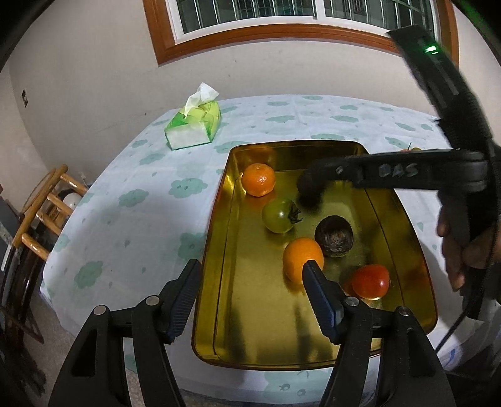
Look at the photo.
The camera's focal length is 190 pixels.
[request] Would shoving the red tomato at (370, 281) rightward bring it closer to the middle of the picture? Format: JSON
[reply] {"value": "no"}
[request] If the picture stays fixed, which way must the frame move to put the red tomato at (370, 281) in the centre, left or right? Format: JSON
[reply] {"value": "right"}
